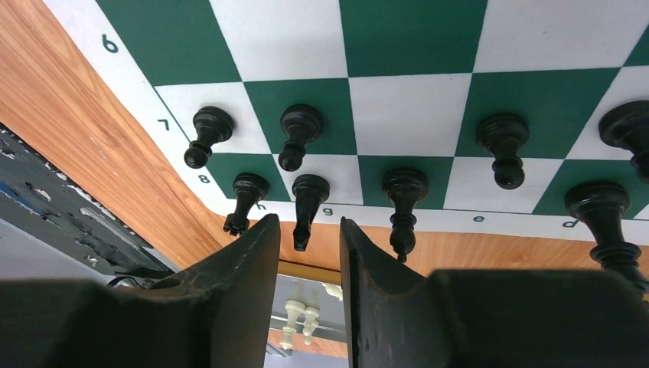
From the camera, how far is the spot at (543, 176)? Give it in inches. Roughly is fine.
The spot at (543, 176) sits about 5 inches away.
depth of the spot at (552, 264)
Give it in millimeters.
Close to 178 millimeters.
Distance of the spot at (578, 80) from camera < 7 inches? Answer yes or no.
yes
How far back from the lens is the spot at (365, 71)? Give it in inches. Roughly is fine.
Maybe 4 inches.
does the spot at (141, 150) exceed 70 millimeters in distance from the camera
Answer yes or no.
yes
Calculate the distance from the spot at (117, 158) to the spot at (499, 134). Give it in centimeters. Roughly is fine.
Looks like 18 centimeters.
